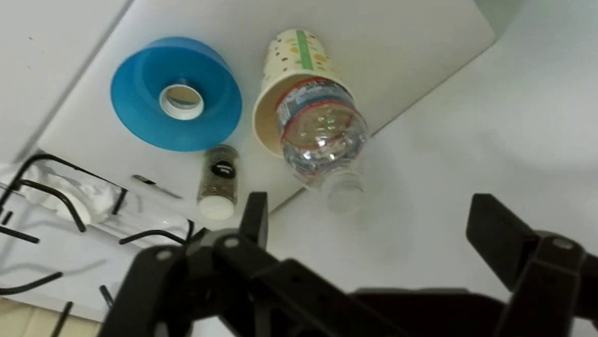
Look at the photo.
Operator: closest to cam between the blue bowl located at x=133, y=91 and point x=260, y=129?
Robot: point x=260, y=129
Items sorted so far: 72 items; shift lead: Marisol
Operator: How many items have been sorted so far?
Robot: So far, 72 items have been sorted.
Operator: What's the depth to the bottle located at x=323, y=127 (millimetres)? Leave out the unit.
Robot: 237
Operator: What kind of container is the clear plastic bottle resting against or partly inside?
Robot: Cup
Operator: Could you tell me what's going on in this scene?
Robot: A black gripper hovers over a pale surface holding a round blue object with a white ring in its middle, a small jar with a white cap, and a clear plastic bottle at the mouth of a patterned cup. Part of a dark wire rack shows at the lower left.
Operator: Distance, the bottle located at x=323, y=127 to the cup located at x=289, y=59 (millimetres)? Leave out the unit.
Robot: 86
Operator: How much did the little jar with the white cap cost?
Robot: I can't tell its price from the photo.
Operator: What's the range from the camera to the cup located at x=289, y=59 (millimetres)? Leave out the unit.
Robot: 294
